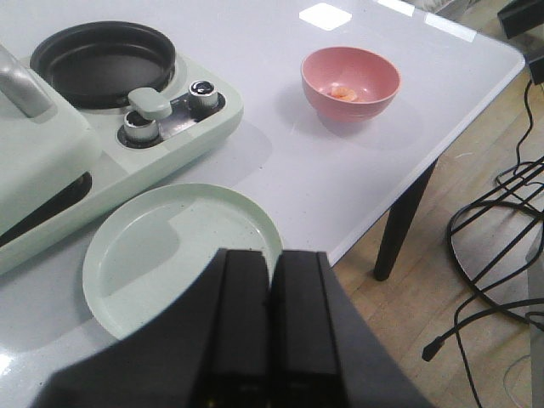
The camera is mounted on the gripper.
Checking: how far is the spot at x=439, y=25 from my camera right now? [mm] Answer in a sentence.
Answer:
The distance from the camera to the spot at x=439, y=25 is 792 millimetres.
As seen in the photo, which lies farther from the camera: the spot at x=143, y=133 or the spot at x=404, y=34? Answer in a sentence.
Answer:
For the spot at x=143, y=133 versus the spot at x=404, y=34, the deeper object is the spot at x=404, y=34.
Depth of the spot at x=98, y=68 from the viewer? [mm] Answer in a sentence.
Answer:
Along the camera's viewing axis, the spot at x=98, y=68 is 531 millimetres out.
Report the depth value at the spot at x=190, y=297. [mm] Answer in a sentence.
Answer:
The spot at x=190, y=297 sits 89 millimetres from the camera.
Of the spot at x=134, y=374 and the spot at x=273, y=325, which lies nearer to the camera? Answer in a sentence.
Answer:
Of the spot at x=134, y=374 and the spot at x=273, y=325, the one in front from the camera's view is the spot at x=134, y=374.
Estimate how far the spot at x=143, y=133 lies from the spot at x=190, y=297 in the physical scene. [mm] Answer in a sentence.
Answer:
The actual distance between the spot at x=190, y=297 and the spot at x=143, y=133 is close to 368 millimetres.
